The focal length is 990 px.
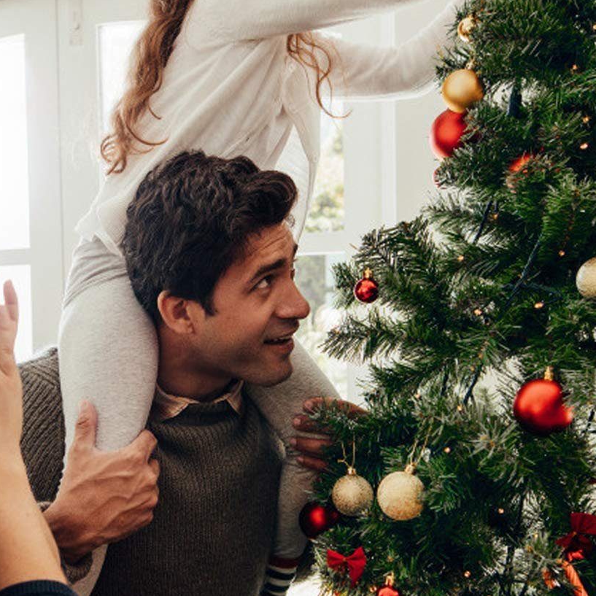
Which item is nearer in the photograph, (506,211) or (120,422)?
(506,211)

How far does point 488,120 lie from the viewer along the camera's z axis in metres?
1.09

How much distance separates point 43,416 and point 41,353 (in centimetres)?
18

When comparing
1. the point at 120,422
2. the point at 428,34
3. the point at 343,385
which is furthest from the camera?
the point at 343,385

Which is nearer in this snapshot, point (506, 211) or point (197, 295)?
point (506, 211)

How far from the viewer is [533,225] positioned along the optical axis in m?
1.05

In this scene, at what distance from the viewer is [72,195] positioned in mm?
2475

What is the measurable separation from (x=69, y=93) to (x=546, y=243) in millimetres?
1751

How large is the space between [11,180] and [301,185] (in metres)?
1.29

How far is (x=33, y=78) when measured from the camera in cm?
253

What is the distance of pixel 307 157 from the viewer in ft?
5.17

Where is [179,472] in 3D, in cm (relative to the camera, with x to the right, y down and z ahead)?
(-17, 24, 140)

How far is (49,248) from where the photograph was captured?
2.50 meters

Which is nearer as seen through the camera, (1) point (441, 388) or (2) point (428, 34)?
(1) point (441, 388)

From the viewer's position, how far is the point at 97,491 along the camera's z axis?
1.23 meters

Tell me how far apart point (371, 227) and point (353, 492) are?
1166mm

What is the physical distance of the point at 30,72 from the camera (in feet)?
8.31

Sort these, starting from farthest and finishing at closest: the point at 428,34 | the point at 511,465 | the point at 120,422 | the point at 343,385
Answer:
the point at 343,385, the point at 428,34, the point at 120,422, the point at 511,465

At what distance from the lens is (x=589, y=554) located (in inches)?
39.1

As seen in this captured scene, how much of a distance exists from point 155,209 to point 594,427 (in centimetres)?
64

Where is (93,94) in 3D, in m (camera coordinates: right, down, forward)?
(-0.51, -0.51, 2.48)

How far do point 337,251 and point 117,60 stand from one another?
2.43 ft

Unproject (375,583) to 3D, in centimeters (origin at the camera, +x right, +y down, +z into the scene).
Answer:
(9, 32, 111)
